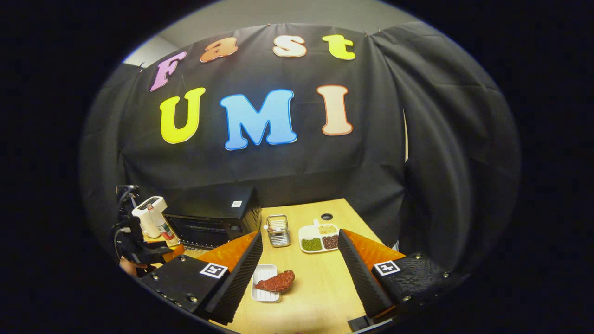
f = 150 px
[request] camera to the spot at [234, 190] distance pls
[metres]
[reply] Roughly 0.555m.
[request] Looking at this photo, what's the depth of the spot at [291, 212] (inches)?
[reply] Roughly 27.2in.
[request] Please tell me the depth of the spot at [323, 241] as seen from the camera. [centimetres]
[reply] Roughly 45.8cm.
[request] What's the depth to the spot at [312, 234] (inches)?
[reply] Roughly 19.8in.
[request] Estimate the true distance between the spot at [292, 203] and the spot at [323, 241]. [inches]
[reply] Roughly 13.2in.
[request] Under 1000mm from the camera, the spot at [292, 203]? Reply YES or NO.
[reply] YES.
